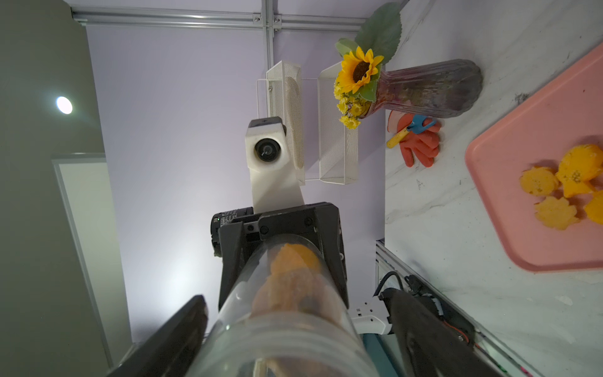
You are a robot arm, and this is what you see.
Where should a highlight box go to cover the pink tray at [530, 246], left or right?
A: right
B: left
A
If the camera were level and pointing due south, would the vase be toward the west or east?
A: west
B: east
A
